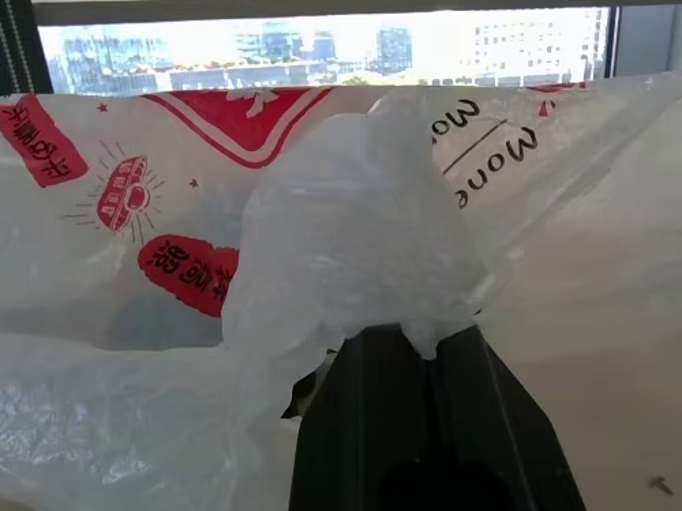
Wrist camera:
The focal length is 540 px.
> Of the two, the surface at (134, 465) and the surface at (149, 228), which one is farther back? Use a full sentence.
Checking the surface at (134, 465) against the surface at (149, 228), the farther from the camera turns out to be the surface at (149, 228).
> Between the surface at (3, 154) and the surface at (308, 507), what's closest to the camera? Use a full sentence.
Of the surface at (3, 154) and the surface at (308, 507), the one in front from the camera's view is the surface at (308, 507).
> is the camera less than 0.29 m away from the surface at (604, 104)
Reply YES or NO.
YES
> Give me the depth of the surface at (300, 252). [m] Use a full sentence.
From the viewpoint of this photo, the surface at (300, 252) is 0.089 m away.
> What's the depth to the surface at (97, 161), in m? Use a full sentence.
In camera coordinates, the surface at (97, 161) has a depth of 0.188 m.
